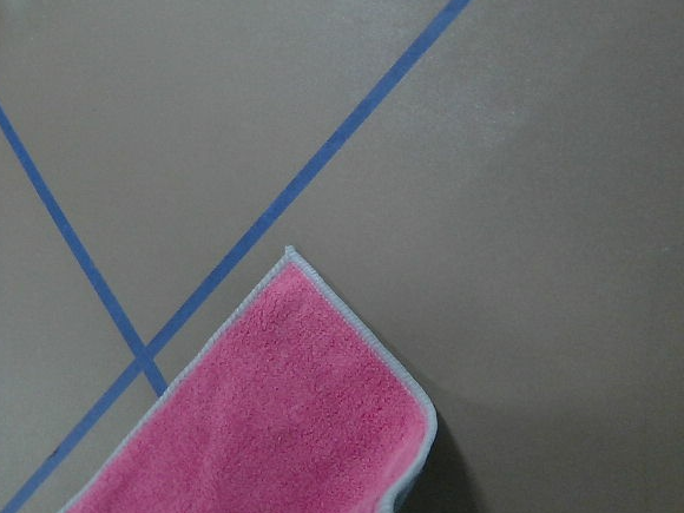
If I'm looking through this camera, how far away is the spot at pixel column 38, row 459? Reply in plain English.
The depth of the spot at pixel column 38, row 459 is 14.5 inches.

what is distance of the spot at pixel column 487, row 386 to the camera
Reply in plain English.
The spot at pixel column 487, row 386 sits 9.9 inches from the camera.

whats closer to the camera the spot at pixel column 314, row 493 or the spot at pixel column 15, row 46
Reply in plain English.
In the depth comparison of the spot at pixel column 314, row 493 and the spot at pixel column 15, row 46, the closer one is the spot at pixel column 314, row 493.

Report the depth value at the spot at pixel column 153, row 377. Reply in plain English.
Looking through the camera, the spot at pixel column 153, row 377 is about 13.3 inches away.

Say how far the spot at pixel column 15, row 46 is from the spot at pixel column 314, row 493. Reply in plain English.
The spot at pixel column 15, row 46 and the spot at pixel column 314, row 493 sit about 18.3 inches from each other.

Please compute the straight-line distance between the spot at pixel column 151, row 385 and the spot at pixel column 38, row 459. Reply in plain English.
The spot at pixel column 151, row 385 and the spot at pixel column 38, row 459 sit about 4.3 inches from each other.

Range to the spot at pixel column 243, row 409? Reply in plain English.
Seen from the camera, the spot at pixel column 243, row 409 lies at a depth of 11.8 inches.

